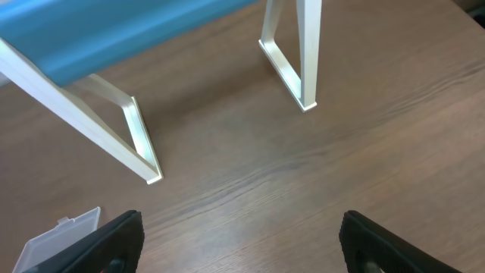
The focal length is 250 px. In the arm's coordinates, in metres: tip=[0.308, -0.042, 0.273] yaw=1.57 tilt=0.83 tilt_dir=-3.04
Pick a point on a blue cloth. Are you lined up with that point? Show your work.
Blue cloth: at (74, 35)
Going straight down, the gripper lands at: (264, 222)
Gap right in the image ≈ -0.152 m
Gap up in the image ≈ 0.145 m
Image right, in the arm's axes = (cos(yaw), sin(yaw)) = (cos(1.57), sin(1.57)) = (0.001, 1.000)
Image up, in the arm's axes = (-sin(yaw), cos(yaw)) = (-1.000, 0.001)
Move = gap right × image right + gap up × image up = -0.152 × (0.001, 1.000) + 0.145 × (-1.000, 0.001) = (-0.145, -0.152) m
New position = tip + move = (0.308, -0.042) + (-0.145, -0.152) = (0.163, -0.194) m
Distance to move = √((-0.145)² + (-0.152)²) = 0.210 m
Lined up (within 0.02 m)? 0.210 ≥ 0.02, so no
